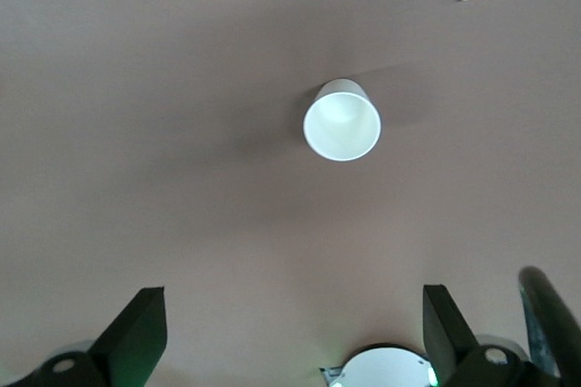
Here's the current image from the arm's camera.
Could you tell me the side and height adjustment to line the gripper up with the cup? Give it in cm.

right by 3.4, then up by 3.3

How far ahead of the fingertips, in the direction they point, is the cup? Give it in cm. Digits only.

33.0

